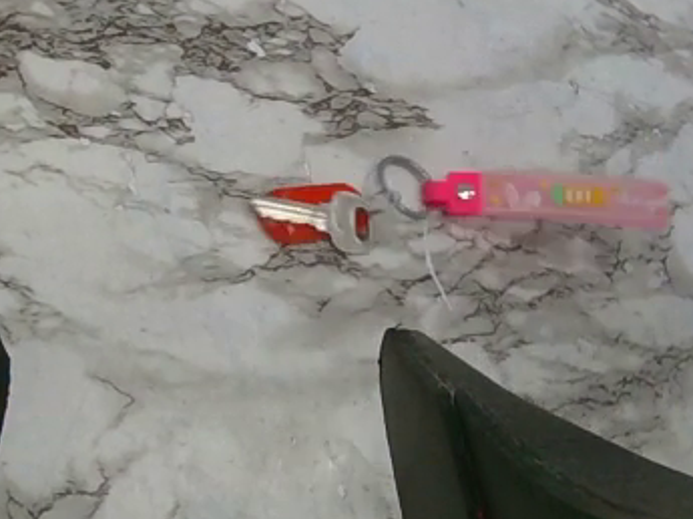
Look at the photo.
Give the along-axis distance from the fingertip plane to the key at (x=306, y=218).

12.5 cm ahead.

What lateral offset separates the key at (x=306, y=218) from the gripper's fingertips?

Roughly 3.7 cm right for the key at (x=306, y=218).

